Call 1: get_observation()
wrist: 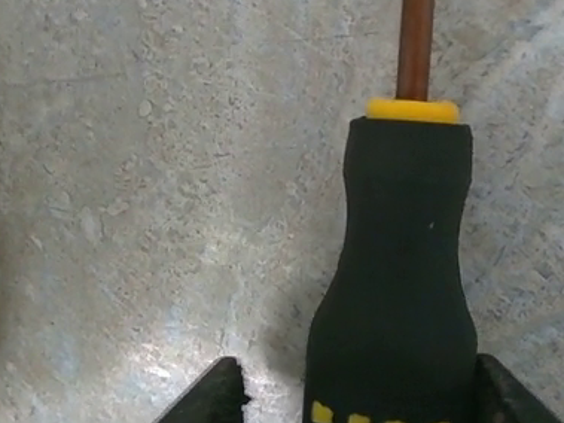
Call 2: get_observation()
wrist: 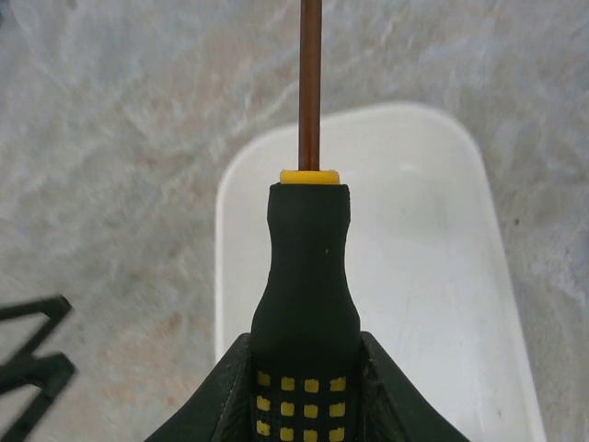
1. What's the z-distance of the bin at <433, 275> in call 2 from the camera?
Roughly 24.5 centimeters.
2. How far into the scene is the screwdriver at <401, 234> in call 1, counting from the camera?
Roughly 8.1 centimeters.
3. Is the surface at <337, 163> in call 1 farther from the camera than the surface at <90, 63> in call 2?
No.
